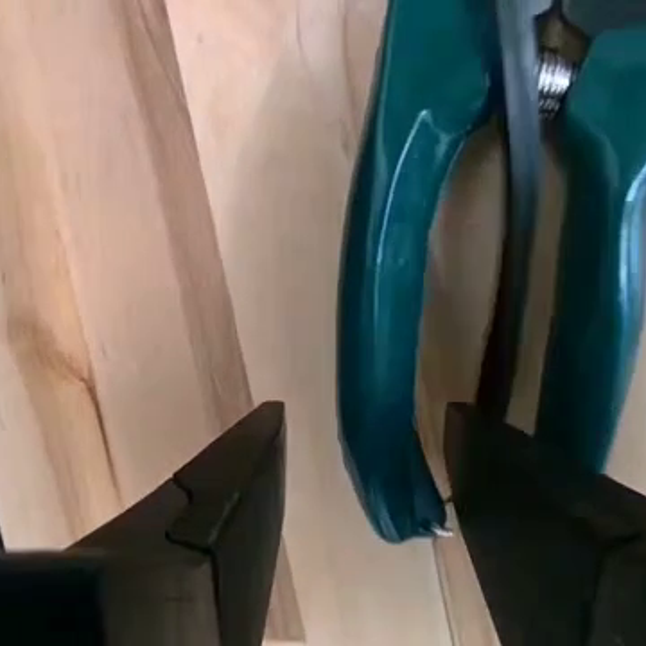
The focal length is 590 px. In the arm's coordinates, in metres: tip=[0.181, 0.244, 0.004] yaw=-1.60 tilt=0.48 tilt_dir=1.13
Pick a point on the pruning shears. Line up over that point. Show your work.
Pruning shears: pixel (383, 270)
Going straight down, the gripper lands at: (377, 422)
Offset right in the image ≈ 0.004 m
Offset up in the image ≈ 0.029 m
Image right, in the arm's axes = (cos(yaw), sin(yaw)) = (cos(-1.60), sin(-1.60)) = (-0.029, -1.000)
Image up, in the arm's axes = (-sin(yaw), cos(yaw)) = (1.000, -0.029)
Move = offset right × image right + offset up × image up = 0.004 × (-0.029, -1.000) + 0.029 × (1.000, -0.029) = (0.029, -0.005) m
New position = tip + move = (0.181, 0.244) + (0.029, -0.005) = (0.210, 0.239) m
Distance to move = √(0.029² + (-0.005)²) = 0.029 m
Lined up before the move (within 0.02 m)? 0.029 ≥ 0.02, so no
